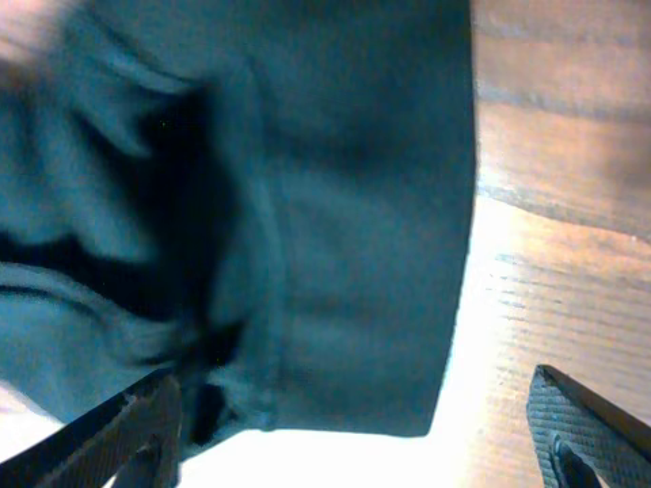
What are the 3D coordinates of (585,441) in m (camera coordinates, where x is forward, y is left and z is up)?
(0.068, -0.042, -0.032)

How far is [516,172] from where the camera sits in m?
0.126

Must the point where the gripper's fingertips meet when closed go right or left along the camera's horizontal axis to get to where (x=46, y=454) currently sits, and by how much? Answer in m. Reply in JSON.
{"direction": "left", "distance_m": 0.044}

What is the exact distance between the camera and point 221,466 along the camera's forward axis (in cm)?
24.8

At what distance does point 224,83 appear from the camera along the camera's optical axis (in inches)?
5.36

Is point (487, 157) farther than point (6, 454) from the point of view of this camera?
No

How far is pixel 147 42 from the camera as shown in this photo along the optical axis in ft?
0.438

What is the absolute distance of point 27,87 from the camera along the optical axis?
0.159 meters

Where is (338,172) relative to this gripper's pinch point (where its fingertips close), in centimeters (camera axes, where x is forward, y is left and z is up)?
(4.3, 0.1, 5.7)

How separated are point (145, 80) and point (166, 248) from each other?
0.175 feet

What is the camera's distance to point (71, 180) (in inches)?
5.43

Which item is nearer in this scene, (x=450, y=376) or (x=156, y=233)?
(x=156, y=233)

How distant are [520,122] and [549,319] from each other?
0.069 m

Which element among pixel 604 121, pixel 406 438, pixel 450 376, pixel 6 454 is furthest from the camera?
pixel 6 454

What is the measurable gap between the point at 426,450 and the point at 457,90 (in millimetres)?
156

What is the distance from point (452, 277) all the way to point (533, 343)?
1.53 inches

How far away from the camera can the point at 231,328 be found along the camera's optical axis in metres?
0.173

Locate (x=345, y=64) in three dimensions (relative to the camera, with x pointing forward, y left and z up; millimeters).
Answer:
(124, -6, 51)

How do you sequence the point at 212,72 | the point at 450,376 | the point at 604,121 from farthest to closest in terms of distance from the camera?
the point at 450,376, the point at 212,72, the point at 604,121

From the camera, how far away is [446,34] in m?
0.114

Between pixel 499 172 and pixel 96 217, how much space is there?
12.3cm

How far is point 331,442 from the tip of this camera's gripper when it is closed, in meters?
0.131

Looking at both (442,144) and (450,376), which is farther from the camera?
(450,376)

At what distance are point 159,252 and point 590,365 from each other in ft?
0.502

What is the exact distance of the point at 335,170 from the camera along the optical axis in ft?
0.452

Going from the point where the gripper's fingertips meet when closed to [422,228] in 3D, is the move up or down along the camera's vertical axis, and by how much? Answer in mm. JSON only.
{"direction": "up", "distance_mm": 40}

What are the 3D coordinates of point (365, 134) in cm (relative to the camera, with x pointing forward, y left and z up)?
(13.2, -1.2, 3.3)
